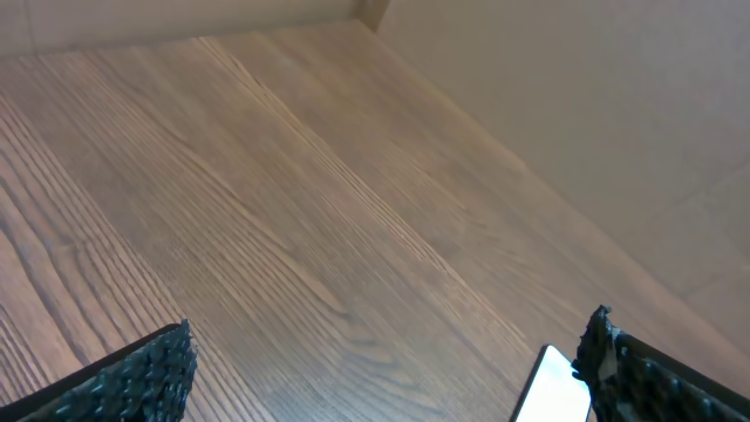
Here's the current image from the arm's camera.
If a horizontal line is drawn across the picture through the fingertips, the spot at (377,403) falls below it.
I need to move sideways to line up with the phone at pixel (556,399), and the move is 209 millimetres to the right.
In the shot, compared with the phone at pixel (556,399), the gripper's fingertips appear higher.
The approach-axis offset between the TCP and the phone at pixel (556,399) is 226 millimetres.
